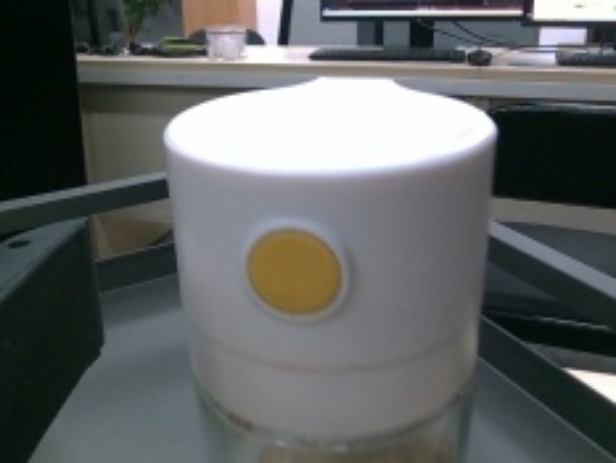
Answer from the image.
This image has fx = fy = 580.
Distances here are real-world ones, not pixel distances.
distance from the spot at pixel (545, 75) to the spot at pixel (146, 123): 1.10 meters
distance from the spot at pixel (144, 83) to the spot at pixel (522, 117): 1.15 meters
distance from the spot at pixel (77, 104) to the spot at pixel (75, 91): 0.03 meters
camera distance the spot at pixel (104, 78) minus the spot at pixel (77, 104): 0.24 meters
the spot at pixel (545, 75) depth estimate: 1.33 meters
the spot at pixel (146, 123) range from camera: 1.70 meters
the spot at pixel (144, 83) z-depth: 1.63 meters
the spot at pixel (522, 117) range from camera: 0.82 meters
